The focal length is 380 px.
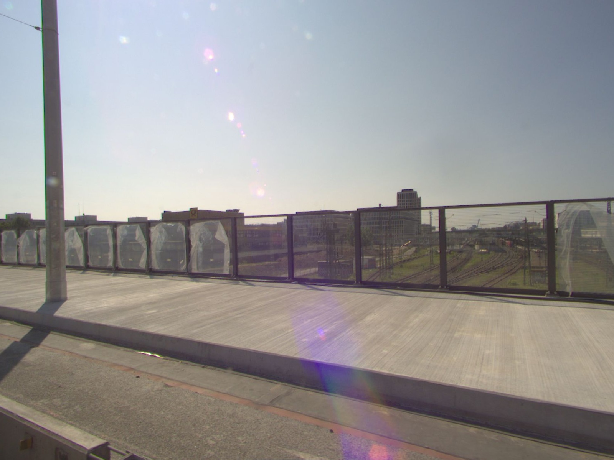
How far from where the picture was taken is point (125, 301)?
7.92m

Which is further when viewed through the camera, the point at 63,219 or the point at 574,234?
the point at 63,219

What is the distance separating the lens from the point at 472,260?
837 centimetres

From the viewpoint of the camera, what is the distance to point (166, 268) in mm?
12952

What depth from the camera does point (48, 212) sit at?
8143mm

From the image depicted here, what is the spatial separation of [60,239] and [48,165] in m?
1.61

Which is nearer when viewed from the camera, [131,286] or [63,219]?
[63,219]

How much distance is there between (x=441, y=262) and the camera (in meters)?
8.58

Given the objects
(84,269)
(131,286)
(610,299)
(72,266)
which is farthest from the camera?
(72,266)

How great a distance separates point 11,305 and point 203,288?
4.10 m

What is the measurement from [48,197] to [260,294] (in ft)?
17.1

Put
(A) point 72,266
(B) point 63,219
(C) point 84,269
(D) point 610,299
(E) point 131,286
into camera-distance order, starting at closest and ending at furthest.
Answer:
(D) point 610,299, (B) point 63,219, (E) point 131,286, (C) point 84,269, (A) point 72,266

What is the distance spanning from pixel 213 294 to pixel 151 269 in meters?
6.07

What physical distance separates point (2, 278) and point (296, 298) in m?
11.1

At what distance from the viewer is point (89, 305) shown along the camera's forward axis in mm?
7632

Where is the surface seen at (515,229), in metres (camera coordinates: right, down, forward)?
(4.28, -0.01, 8.05)

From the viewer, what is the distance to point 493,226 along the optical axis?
8.21 m

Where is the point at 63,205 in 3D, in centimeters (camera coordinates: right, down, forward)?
(-556, -55, 830)

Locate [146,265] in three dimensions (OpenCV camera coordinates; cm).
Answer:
(-586, 126, 1341)

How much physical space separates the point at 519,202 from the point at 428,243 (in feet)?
6.48

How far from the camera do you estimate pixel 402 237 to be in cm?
906

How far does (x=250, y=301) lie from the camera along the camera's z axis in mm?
7640

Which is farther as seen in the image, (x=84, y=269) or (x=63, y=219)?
(x=84, y=269)
